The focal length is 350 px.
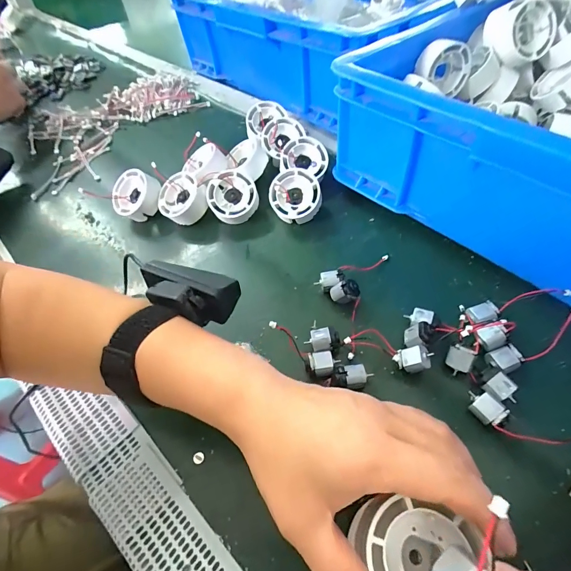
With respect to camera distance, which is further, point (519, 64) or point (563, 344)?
point (519, 64)

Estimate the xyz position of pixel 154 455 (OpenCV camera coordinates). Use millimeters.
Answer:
(-100, 130, 270)

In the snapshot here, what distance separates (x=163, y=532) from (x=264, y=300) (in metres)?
0.196

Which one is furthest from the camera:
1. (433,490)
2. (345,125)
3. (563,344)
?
(345,125)

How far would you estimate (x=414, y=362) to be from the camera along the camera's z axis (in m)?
0.273

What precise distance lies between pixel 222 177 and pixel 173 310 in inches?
8.03

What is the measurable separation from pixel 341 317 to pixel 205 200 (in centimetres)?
20.1

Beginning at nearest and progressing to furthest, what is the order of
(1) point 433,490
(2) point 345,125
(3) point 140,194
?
(1) point 433,490
(2) point 345,125
(3) point 140,194

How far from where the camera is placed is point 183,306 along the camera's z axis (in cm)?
24.0

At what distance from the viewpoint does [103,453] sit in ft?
0.894

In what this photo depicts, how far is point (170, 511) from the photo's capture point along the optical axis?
24.7 centimetres

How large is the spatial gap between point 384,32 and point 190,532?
0.469 m

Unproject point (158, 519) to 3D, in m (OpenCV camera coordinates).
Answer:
(-0.088, 0.162, 0.245)

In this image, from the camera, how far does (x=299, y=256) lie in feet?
1.216

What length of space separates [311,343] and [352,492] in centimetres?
15.3

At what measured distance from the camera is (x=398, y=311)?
0.327 m

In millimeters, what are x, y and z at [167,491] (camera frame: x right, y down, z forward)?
(-85, 149, 254)

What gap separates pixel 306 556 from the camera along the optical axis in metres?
0.156

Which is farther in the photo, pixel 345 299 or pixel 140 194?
pixel 140 194

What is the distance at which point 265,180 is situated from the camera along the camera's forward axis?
0.434 m

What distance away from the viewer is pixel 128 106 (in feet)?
1.909

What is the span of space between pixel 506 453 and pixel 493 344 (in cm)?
7.9

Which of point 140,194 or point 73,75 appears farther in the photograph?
point 73,75
